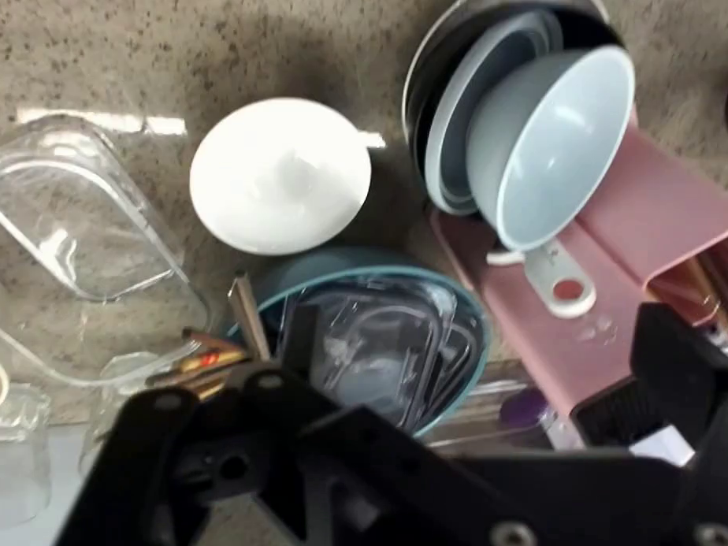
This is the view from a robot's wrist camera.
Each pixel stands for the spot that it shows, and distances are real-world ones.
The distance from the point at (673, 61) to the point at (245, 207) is 399 mm.
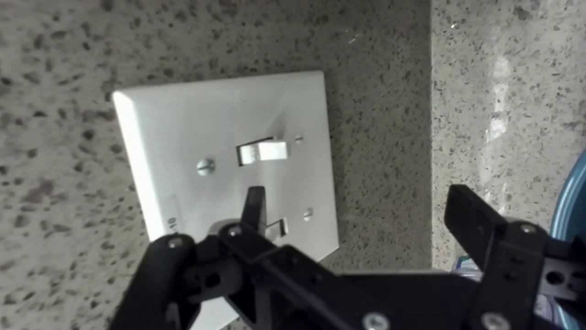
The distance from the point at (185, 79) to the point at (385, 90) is 161 mm.
